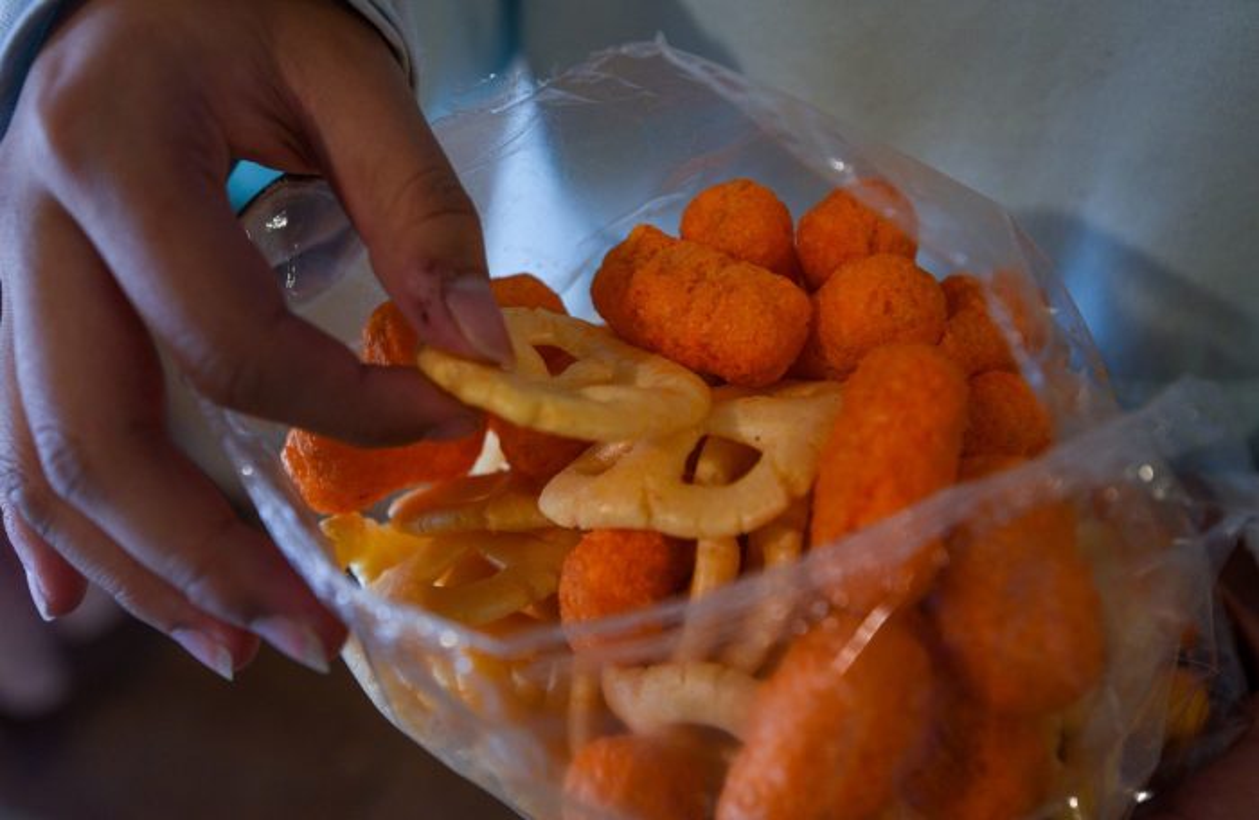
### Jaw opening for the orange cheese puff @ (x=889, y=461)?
I'd say 1.8 centimetres.

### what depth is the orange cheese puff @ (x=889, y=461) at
Approximately 20.3 centimetres.

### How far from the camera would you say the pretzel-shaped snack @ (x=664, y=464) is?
22.4 centimetres or so.

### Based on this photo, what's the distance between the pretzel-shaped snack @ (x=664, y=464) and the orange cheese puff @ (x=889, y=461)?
They're about 3.6 centimetres apart.

